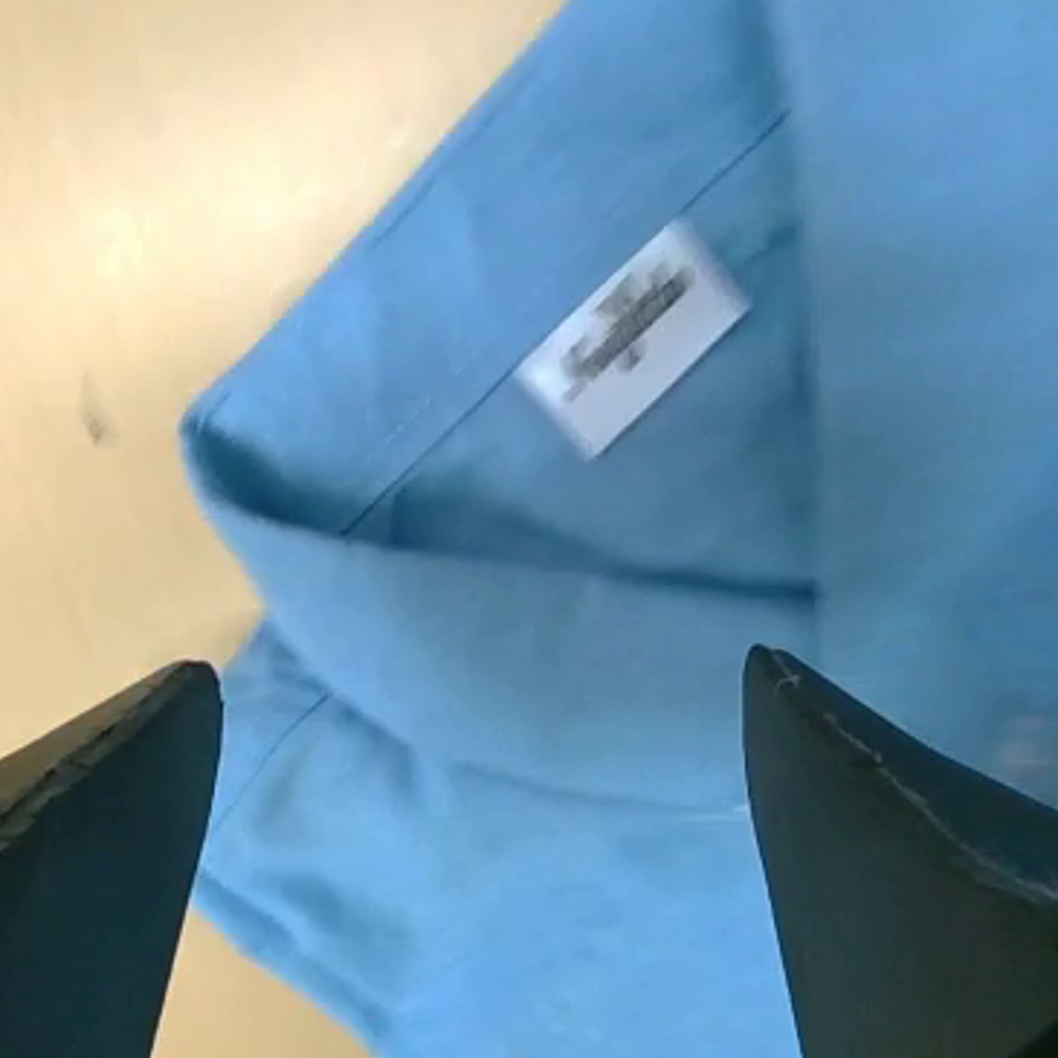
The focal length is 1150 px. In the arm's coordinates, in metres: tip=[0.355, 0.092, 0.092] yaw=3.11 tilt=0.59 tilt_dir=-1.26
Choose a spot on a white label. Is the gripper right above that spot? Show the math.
White label: pixel (636, 334)
Where the gripper would land: (559, 546)
Error right in the picture ≈ 0.013 m
Error up in the picture ≈ 0.037 m
Picture right, in the arm's axes = (cos(yaw), sin(yaw)) = (cos(3.11), sin(3.11)) = (-1.000, 0.032)
Picture up, in the arm's axes = (-sin(yaw), cos(yaw)) = (-0.032, -1.000)
Move = error right × picture right + error up × picture up = 0.013 × (-1.000, 0.032) + 0.037 × (-0.032, -1.000) = (-0.014, -0.037) m
Target = tip + move = (0.355, 0.092) + (-0.014, -0.037) = (0.341, 0.055) m
Length of the move = √((-0.014)² + (-0.037)²) = 0.040 m
Lined up (within 0.02 m)? 0.040 ≥ 0.02, so no
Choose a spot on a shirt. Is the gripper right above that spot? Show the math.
Shirt: pixel (949, 531)
Where the gripper would land: (559, 546)
Error right in the picture ≈ 0.063 m
Error up in the picture ≈ 0.008 m
Picture right, in the arm's axes = (cos(yaw), sin(yaw)) = (cos(3.11), sin(3.11)) = (-1.000, 0.032)
Picture up, in the arm's axes = (-sin(yaw), cos(yaw)) = (-0.032, -1.000)
Move = error right × picture right + error up × picture up = 0.063 × (-1.000, 0.032) + 0.008 × (-0.032, -1.000) = (-0.063, -0.006) m
Target = tip + move = (0.355, 0.092) + (-0.063, -0.006) = (0.292, 0.086) m
Length of the move = √((-0.063)² + (-0.006)²) = 0.063 m
Lined up (within 0.02 m)? 0.063 ≥ 0.02, so no
